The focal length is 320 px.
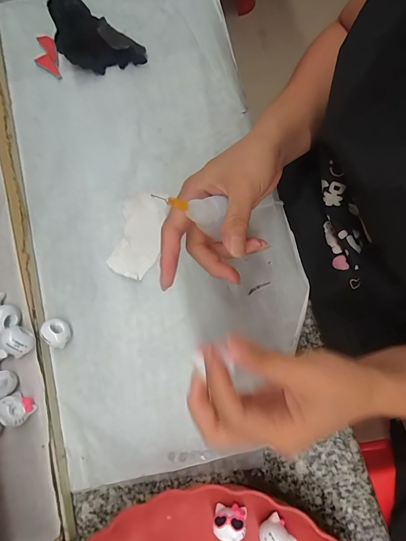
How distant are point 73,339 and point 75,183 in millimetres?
149

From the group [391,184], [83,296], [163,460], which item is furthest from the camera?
[83,296]

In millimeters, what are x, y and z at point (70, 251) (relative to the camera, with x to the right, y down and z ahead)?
(-125, -20, 323)

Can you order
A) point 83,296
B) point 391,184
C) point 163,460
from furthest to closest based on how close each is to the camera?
point 83,296, point 163,460, point 391,184

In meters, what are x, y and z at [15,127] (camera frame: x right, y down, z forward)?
(-0.188, -0.146, 0.341)

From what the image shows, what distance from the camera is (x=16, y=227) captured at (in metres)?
0.314

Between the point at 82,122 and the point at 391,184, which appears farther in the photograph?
the point at 82,122

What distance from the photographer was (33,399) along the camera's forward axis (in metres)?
0.289

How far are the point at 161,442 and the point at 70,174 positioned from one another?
264 millimetres

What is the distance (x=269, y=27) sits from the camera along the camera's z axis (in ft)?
4.033

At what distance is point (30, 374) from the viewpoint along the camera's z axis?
295 millimetres

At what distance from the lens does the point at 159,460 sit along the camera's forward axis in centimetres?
27.8

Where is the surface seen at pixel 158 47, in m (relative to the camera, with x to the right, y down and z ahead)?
(-0.046, -0.240, 0.340)

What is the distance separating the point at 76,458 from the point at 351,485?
0.767ft

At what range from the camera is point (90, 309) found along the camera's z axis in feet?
1.012

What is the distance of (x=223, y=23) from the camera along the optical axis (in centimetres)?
34.4

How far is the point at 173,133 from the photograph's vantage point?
0.323 meters

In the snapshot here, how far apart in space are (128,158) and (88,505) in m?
0.315

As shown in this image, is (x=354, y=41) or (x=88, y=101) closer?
(x=354, y=41)

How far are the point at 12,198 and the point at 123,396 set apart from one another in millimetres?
211

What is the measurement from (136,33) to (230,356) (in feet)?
1.161

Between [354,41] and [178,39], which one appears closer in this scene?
[354,41]

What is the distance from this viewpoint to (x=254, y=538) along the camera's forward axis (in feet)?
0.864
